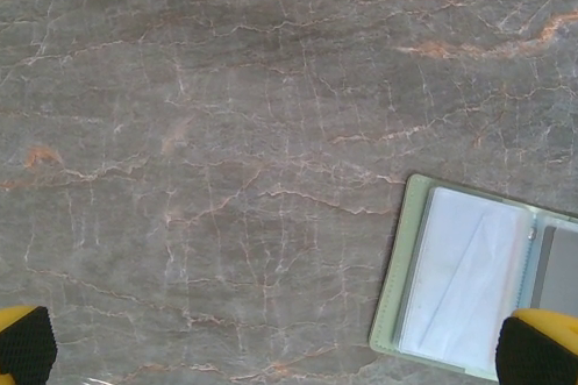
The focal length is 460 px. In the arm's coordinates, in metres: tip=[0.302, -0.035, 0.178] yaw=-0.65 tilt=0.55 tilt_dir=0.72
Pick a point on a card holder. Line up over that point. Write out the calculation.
Card holder: at (508, 282)
Where the gripper would land: (243, 246)
Gap right in the image ≈ 0.153 m
Gap up in the image ≈ -0.022 m
Image right, in the arm's axes = (cos(yaw), sin(yaw)) = (cos(-0.65), sin(-0.65)) = (0.796, -0.605)
Image up, in the arm's axes = (-sin(yaw), cos(yaw)) = (0.605, 0.796)
Move = gap right × image right + gap up × image up = 0.153 × (0.796, -0.605) + (-0.022) × (0.605, 0.796) = (0.108, -0.110) m
Goal = tip + move = (0.302, -0.035) + (0.108, -0.110) = (0.410, -0.145) m
Distance to move = √(0.108² + (-0.110)²) = 0.154 m
Already lined up (within 0.02 m)? 0.154 ≥ 0.02, so no
